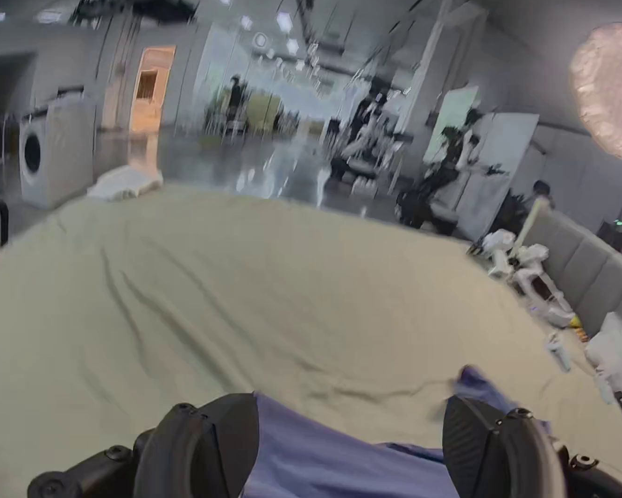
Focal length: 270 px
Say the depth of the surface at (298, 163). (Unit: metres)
approximately 4.773 m
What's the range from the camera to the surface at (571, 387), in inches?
approximately 14.5 in
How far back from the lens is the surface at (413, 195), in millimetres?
approximately 2693 mm
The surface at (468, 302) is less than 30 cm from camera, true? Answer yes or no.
no
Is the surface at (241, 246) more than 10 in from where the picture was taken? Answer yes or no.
yes
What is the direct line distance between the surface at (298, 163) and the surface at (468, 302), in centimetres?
approximately 453.5 cm
